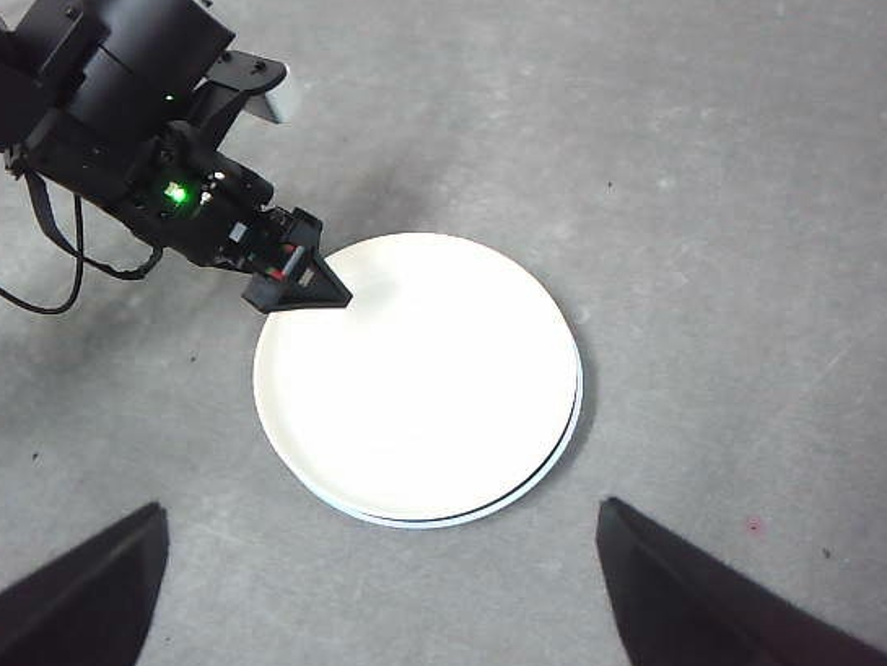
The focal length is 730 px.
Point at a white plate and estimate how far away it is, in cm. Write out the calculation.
Position in the image: (414, 403)
Edges: (311, 490), (528, 274)
Apparent span = sqrt((528 - 311)**2 + (490 - 274)**2) = 306 px
Real span ~ 20.3 cm
Distance from the camera = focal length * real span / apparent span = 730 * 20.3 / 306 = 48.4 cm
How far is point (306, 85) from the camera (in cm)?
67.6
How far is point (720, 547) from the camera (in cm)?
40.7
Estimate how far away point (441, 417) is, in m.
0.470
